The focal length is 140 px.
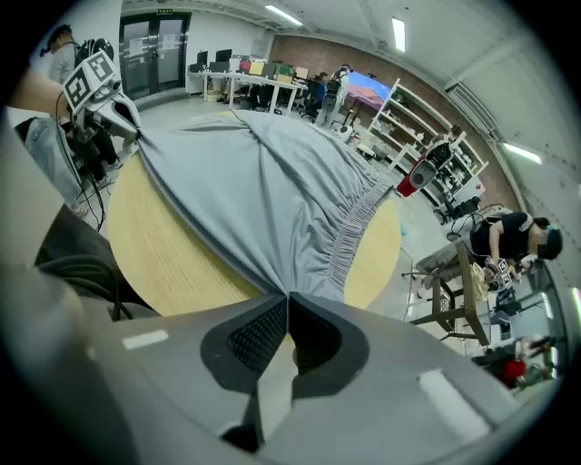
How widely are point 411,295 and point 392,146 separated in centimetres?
387.7

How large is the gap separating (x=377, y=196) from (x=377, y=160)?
3549 millimetres

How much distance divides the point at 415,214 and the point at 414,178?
633 mm

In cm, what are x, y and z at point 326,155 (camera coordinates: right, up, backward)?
(7.8, 15.4, -27.5)

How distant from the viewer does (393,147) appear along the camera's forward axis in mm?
2978

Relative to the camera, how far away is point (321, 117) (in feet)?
8.76

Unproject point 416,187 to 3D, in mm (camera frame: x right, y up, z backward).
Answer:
(2149, 666, -1812)

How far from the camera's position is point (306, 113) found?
3092 millimetres

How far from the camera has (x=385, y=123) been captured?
259.4 centimetres

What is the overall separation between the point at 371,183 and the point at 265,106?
3.19 metres

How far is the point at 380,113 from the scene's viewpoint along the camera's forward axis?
2456 mm

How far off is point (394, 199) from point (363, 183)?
2.31 m

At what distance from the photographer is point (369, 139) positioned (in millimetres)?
2905

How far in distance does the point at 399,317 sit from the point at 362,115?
15.373 ft

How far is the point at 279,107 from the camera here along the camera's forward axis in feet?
10.23

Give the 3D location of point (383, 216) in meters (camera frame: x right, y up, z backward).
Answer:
(0.180, 0.019, -0.237)

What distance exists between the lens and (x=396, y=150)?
297.0cm

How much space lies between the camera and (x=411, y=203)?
211.2 centimetres
